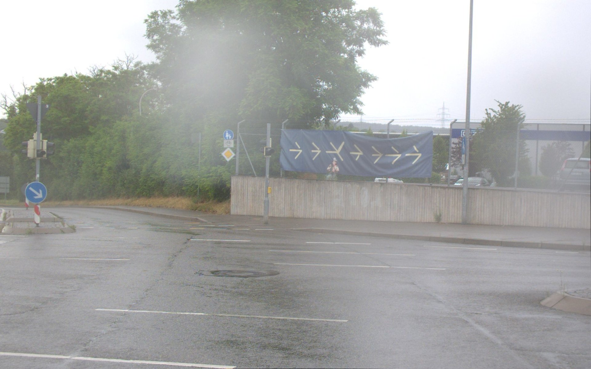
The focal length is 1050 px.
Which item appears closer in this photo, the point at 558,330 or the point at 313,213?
the point at 558,330

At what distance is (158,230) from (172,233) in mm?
1920

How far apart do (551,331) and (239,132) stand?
1197 inches

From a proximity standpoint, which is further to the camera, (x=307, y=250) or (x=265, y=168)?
(x=265, y=168)

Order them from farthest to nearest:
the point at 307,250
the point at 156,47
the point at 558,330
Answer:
1. the point at 156,47
2. the point at 307,250
3. the point at 558,330

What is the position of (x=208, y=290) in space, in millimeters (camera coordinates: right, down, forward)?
(-1145, 1475, 14273)

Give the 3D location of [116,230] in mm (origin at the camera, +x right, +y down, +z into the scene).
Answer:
(-4955, 1385, 29578)

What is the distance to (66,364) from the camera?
8.64 metres

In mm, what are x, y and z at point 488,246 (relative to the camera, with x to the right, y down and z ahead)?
(4601, 1536, 24858)

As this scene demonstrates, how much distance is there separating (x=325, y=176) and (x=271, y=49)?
5.53m

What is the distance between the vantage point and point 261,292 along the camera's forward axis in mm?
14341

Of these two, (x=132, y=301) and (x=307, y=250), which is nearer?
(x=132, y=301)

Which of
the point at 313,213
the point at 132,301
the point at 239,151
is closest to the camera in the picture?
the point at 132,301

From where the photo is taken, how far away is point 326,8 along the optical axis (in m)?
41.0

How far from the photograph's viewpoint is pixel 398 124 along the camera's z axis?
34.9m

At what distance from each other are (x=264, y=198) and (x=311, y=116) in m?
5.22

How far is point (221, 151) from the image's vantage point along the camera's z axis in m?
45.9

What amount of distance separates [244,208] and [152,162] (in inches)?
1074

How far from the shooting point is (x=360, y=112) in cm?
4167

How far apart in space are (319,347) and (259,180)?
1182 inches

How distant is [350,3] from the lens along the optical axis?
45.4 metres

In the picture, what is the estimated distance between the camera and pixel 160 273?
654 inches

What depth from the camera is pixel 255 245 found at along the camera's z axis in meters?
23.7
